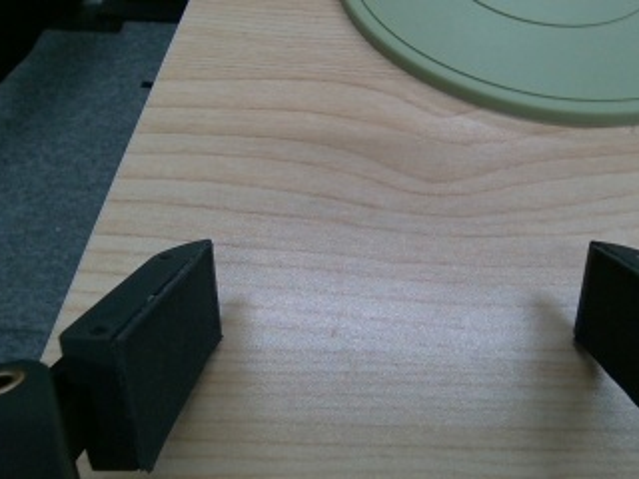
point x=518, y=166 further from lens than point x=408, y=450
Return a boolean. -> true
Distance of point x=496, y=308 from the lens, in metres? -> 0.098 m
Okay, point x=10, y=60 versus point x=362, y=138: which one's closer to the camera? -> point x=362, y=138
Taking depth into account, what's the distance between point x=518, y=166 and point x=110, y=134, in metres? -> 1.040 m
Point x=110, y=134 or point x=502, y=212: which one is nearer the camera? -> point x=502, y=212
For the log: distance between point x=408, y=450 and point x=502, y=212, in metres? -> 0.063 m
